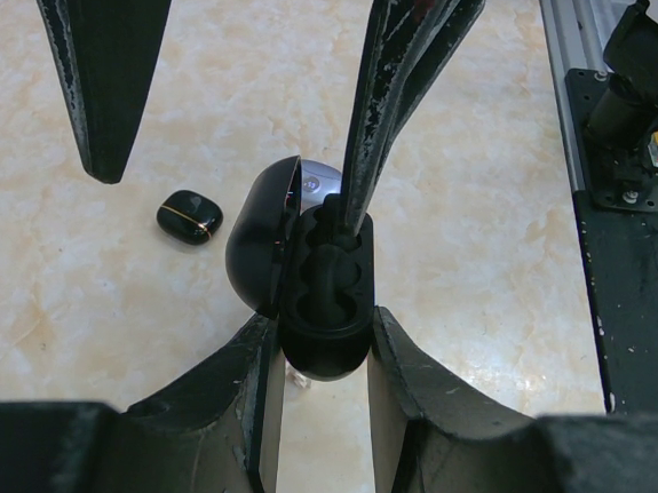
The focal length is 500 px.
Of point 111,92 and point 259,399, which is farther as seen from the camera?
point 111,92

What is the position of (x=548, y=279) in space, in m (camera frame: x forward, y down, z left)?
(0.437, 0.029, -0.194)

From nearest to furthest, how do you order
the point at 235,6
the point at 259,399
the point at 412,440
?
the point at 412,440, the point at 259,399, the point at 235,6

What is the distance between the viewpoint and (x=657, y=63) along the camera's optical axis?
1.354 ft

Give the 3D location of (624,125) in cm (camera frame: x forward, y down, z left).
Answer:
(48.1, -11.8, -28.7)

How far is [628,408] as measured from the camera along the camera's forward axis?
0.379 meters

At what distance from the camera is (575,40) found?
0.617 metres

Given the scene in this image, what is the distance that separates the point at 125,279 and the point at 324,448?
21.3 cm

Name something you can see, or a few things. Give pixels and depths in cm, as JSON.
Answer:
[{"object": "bud", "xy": [320, 223], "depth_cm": 14.1}]

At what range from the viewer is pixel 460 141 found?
51.8cm

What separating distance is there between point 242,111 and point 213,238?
0.158 meters

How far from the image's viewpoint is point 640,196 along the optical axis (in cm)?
48.0

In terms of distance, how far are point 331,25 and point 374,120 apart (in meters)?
0.555

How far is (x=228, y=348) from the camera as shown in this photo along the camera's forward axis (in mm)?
105

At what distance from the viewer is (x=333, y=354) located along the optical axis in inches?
4.57

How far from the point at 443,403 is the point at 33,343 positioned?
391 mm

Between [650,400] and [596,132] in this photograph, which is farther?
[596,132]

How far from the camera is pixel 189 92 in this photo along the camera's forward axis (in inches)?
20.86
